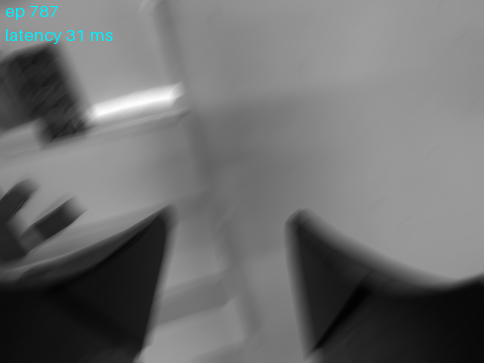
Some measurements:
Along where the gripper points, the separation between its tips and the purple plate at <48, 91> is 10.3 cm.
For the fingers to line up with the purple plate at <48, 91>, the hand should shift 13.4 cm left.
